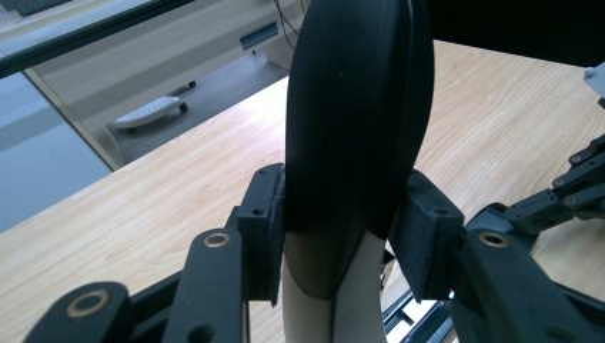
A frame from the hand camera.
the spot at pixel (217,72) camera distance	2.194 metres
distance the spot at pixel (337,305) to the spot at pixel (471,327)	0.036 metres
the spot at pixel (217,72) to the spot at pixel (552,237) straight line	2.230 metres
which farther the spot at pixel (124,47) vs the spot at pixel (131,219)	the spot at pixel (124,47)
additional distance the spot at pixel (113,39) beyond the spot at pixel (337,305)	1.101 metres
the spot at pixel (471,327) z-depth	0.065 metres
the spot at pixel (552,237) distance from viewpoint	0.266 metres
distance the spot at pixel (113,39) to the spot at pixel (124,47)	0.048 metres
